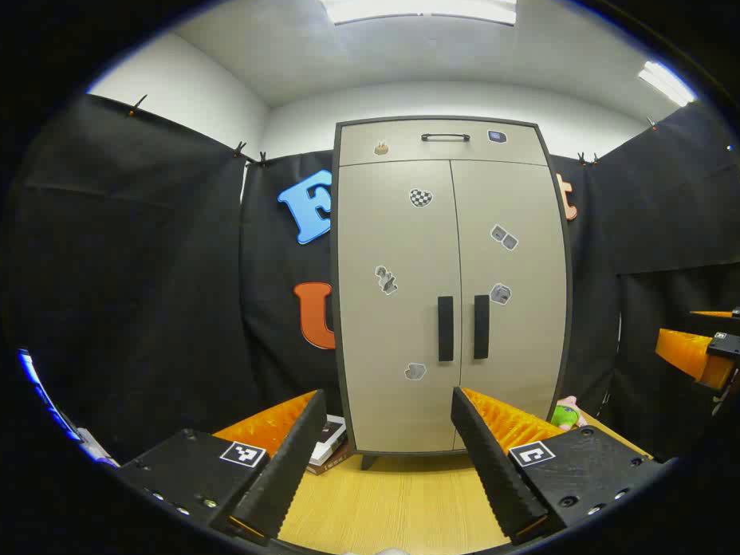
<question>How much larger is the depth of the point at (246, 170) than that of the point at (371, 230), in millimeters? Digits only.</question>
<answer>519</answer>
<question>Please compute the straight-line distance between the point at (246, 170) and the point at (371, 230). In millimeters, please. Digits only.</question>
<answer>927</answer>
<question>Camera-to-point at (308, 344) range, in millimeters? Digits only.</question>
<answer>1002</answer>
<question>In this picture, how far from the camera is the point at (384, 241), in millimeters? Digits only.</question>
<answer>503</answer>
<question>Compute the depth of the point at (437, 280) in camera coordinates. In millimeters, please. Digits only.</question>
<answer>490</answer>
